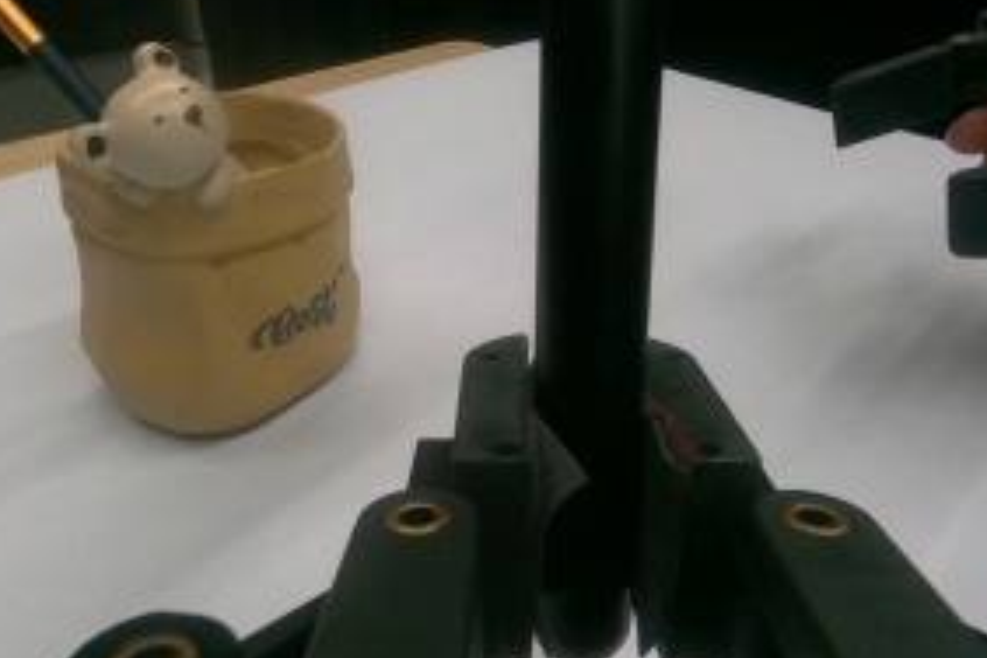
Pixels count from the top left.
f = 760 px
### Does moving the tan bear cup to the image centre require increasing its x-coordinate? Answer in JSON.
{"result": "yes"}

### Which side of the frame should the arm head for if it wants to touch the tan bear cup: left or right? Answer in JSON.
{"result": "left"}

